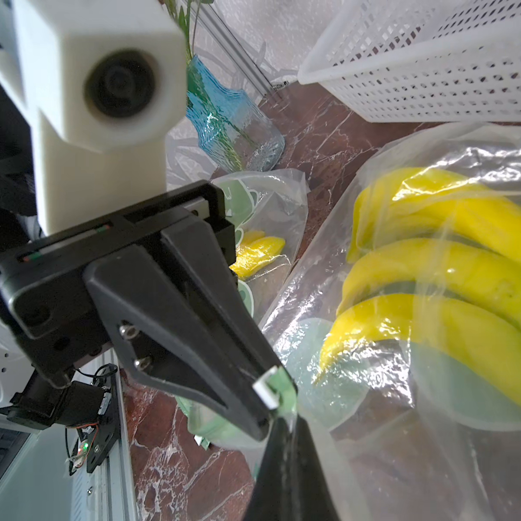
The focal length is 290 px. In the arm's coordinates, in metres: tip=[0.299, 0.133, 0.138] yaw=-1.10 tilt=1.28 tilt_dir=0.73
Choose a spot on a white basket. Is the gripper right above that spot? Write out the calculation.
White basket: pixel (512, 67)
Going straight down, the gripper lands at: (435, 479)
Error right in the image ≈ 0.135 m
Error up in the image ≈ 0.187 m
Image right, in the arm's axes = (cos(yaw), sin(yaw)) = (cos(-1.10), sin(-1.10)) = (0.454, -0.891)
Image up, in the arm's axes = (-sin(yaw), cos(yaw)) = (0.891, 0.454)
Move = error right × image right + error up × image up = 0.135 × (0.454, -0.891) + 0.187 × (0.891, 0.454) = (0.228, -0.035) m
Goal = tip + move = (0.299, 0.133) + (0.228, -0.035) = (0.527, 0.098) m
Length of the move = √(0.228² + (-0.035)²) = 0.231 m
Lined up (within 0.02 m)? 0.231 ≥ 0.02, so no
